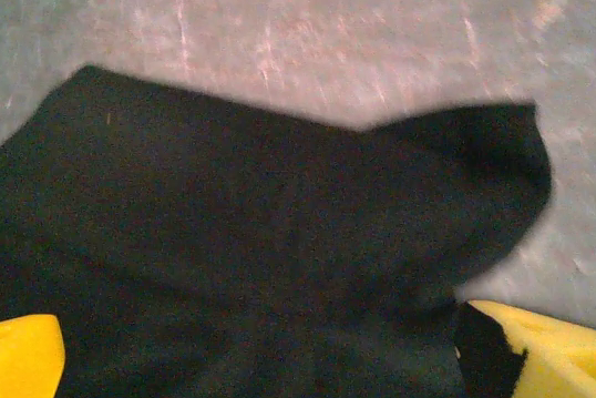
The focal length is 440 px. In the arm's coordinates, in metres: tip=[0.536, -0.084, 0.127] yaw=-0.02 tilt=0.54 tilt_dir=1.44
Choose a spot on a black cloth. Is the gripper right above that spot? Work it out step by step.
Black cloth: pixel (243, 266)
Spot straight below the gripper: (244, 258)
Offset right in the image ≈ -0.001 m
Offset up in the image ≈ -0.003 m
Image right, in the arm's axes = (cos(yaw), sin(yaw)) = (cos(-0.02), sin(-0.02)) = (1.000, -0.020)
Image up, in the arm's axes = (-sin(yaw), cos(yaw)) = (0.020, 1.000)
Move = offset right × image right + offset up × image up = -0.001 × (1.000, -0.020) + (-0.003) × (0.020, 1.000) = (-0.001, -0.003) m
Goal = tip + move = (0.536, -0.084) + (-0.001, -0.003) = (0.535, -0.087) m
Distance to move = √((-0.001)² + (-0.003)²) = 0.003 m
Lined up (within 0.02 m)? 0.003 < 0.02, so yes
